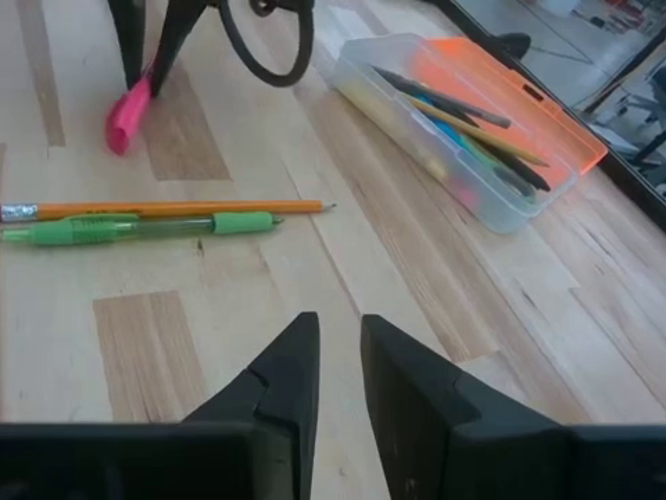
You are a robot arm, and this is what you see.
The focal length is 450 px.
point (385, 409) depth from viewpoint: 3.4 inches
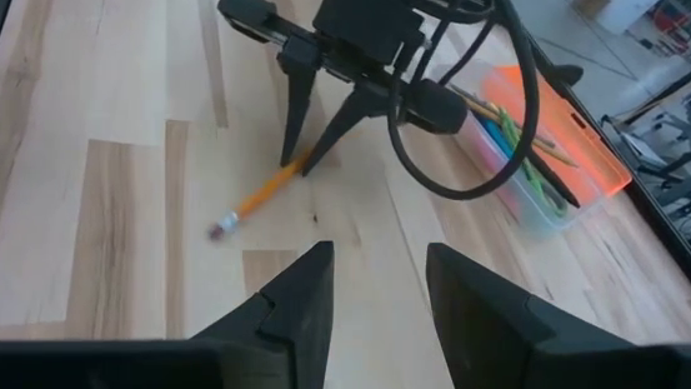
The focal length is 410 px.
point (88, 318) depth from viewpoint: 7.6 inches
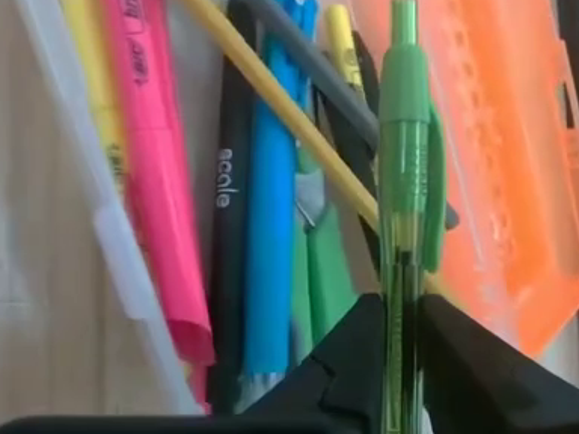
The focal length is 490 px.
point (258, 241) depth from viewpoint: 5.8 inches
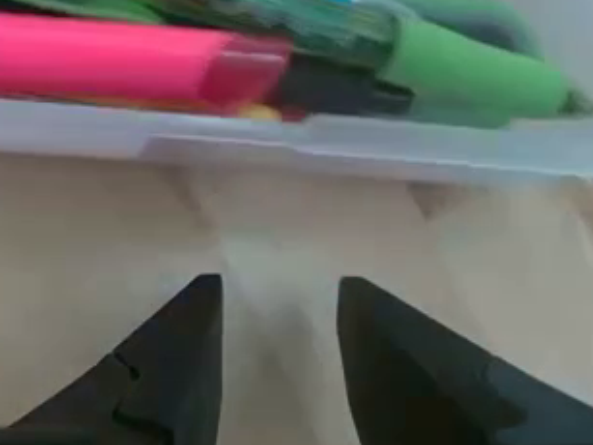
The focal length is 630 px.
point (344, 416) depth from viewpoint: 4.8 inches
